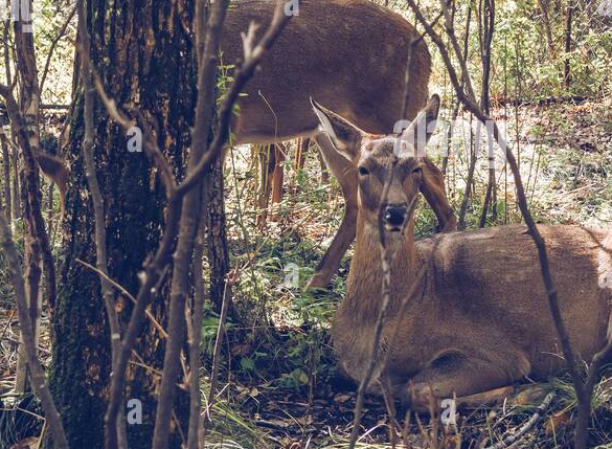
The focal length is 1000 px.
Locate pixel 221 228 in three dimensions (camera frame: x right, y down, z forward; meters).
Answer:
(-0.48, 0.02, 5.95)

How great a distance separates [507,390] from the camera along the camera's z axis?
208 inches

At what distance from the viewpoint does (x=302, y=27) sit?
295 inches

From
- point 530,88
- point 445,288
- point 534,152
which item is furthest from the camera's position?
point 530,88

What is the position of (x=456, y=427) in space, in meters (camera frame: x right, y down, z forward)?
(0.74, 0.99, 4.86)

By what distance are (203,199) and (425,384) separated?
11.8 feet

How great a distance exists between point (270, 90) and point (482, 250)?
2225 mm

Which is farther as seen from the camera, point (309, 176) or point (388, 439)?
point (309, 176)

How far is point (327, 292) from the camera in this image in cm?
671

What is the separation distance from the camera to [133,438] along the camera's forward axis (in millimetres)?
3358

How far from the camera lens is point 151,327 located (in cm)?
334

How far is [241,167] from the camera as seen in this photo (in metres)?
8.82

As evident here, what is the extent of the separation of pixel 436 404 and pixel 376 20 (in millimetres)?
3651

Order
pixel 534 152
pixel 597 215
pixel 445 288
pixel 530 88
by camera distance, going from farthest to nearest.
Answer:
1. pixel 530 88
2. pixel 534 152
3. pixel 597 215
4. pixel 445 288

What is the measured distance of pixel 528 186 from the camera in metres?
7.94

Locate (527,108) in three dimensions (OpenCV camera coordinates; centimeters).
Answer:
(249, -131, 1100)

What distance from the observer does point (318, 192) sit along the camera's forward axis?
839 cm

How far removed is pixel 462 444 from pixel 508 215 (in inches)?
113

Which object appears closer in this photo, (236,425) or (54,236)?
(236,425)

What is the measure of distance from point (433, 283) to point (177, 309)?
12.8 feet

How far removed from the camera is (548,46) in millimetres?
11947

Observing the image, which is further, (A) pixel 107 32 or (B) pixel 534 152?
(B) pixel 534 152

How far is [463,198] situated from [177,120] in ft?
12.7
